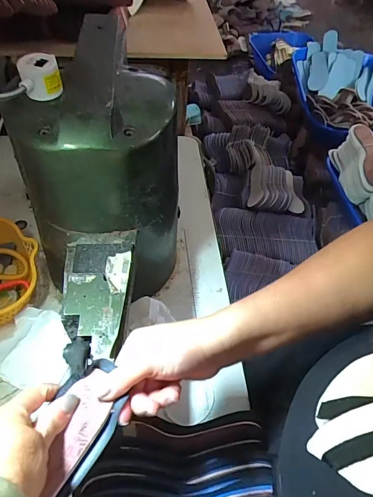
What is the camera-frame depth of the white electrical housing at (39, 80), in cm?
37.2
